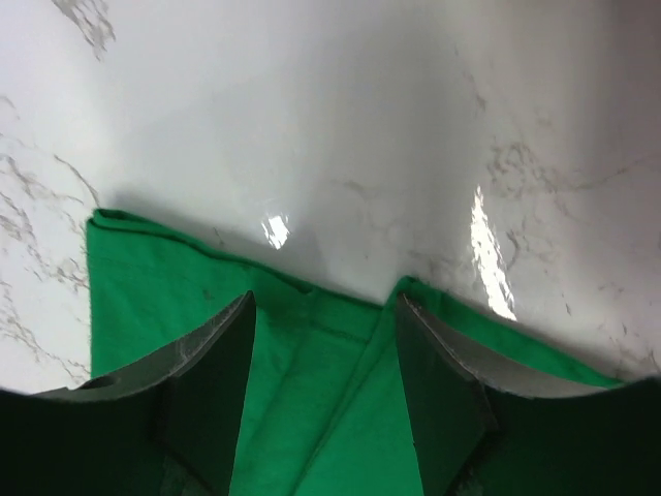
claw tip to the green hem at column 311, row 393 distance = 2 inches.
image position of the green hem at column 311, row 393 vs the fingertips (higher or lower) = Lower.
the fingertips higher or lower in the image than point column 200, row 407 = Higher.
